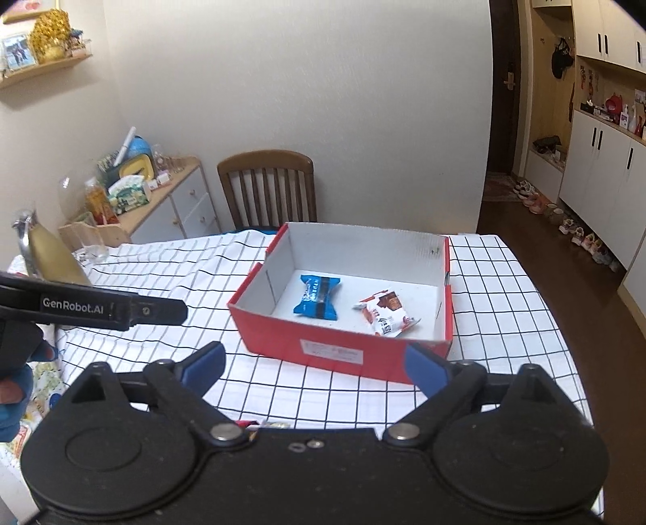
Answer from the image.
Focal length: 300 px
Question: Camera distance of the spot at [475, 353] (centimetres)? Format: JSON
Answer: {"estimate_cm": 39.1}

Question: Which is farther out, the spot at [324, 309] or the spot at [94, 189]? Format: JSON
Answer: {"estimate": "spot at [94, 189]"}

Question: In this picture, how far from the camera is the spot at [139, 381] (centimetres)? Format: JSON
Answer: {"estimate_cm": 7.5}

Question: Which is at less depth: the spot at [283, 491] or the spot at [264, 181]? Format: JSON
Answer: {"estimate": "spot at [283, 491]"}

